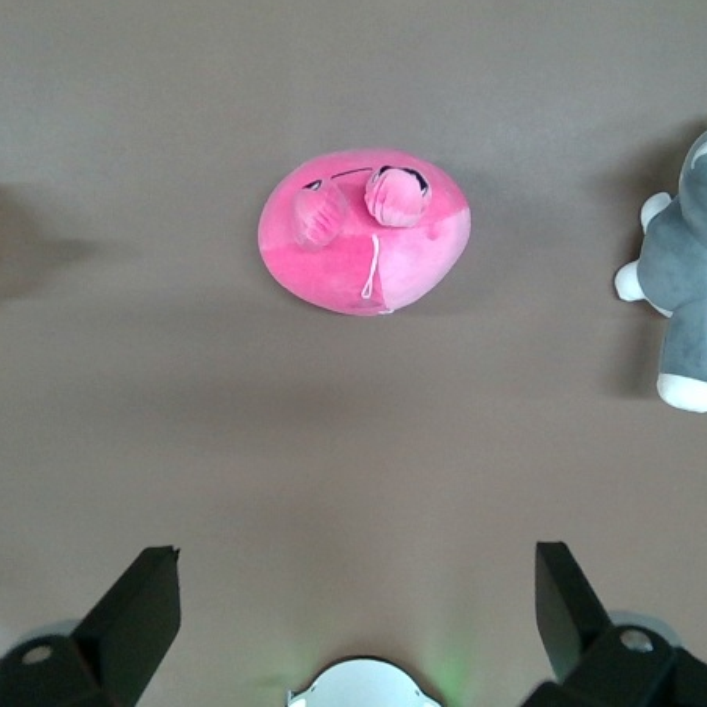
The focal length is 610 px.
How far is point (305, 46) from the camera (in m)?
0.59
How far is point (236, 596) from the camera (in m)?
0.71
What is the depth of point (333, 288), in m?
0.52
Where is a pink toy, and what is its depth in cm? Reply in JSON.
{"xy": [365, 229], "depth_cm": 47.4}
